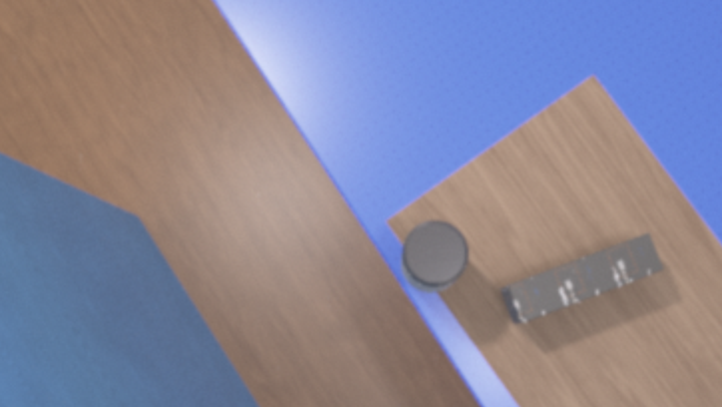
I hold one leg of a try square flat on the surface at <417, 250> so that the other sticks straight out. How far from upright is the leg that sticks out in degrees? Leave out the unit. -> 1
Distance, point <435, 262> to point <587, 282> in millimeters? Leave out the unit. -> 171
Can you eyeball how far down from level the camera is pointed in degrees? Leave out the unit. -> 81
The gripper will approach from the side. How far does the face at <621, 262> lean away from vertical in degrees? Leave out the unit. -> 90
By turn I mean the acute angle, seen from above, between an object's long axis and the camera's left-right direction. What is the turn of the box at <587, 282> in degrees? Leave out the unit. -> 20
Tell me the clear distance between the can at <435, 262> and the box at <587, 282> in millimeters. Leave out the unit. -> 50
